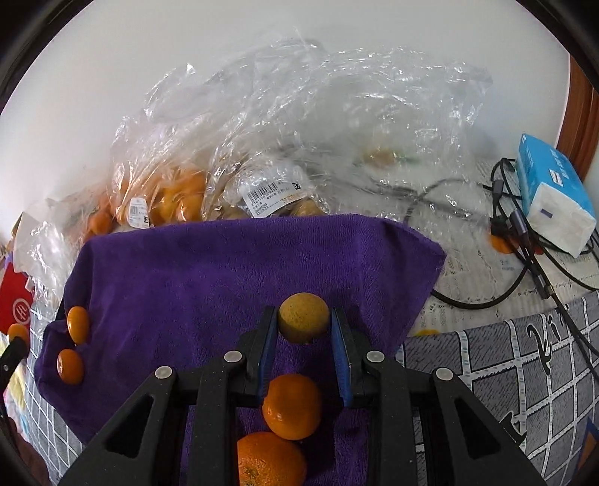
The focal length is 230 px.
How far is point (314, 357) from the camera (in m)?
0.124
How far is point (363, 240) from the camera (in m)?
0.131
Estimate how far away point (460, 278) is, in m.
0.139
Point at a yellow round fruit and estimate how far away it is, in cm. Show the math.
Location: (304, 316)
Endpoints: (277, 318), (329, 318)
Size in the image = 329 - 277 = 52 px
Physical size ~ 2.6 cm
Depth = focal length * physical size / size in the image = 230 * 2.6 / 52 = 11.5 cm
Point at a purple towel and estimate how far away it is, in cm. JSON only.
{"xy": [171, 296], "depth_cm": 16.8}
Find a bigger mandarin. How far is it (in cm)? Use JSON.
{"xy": [292, 405], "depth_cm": 8.9}
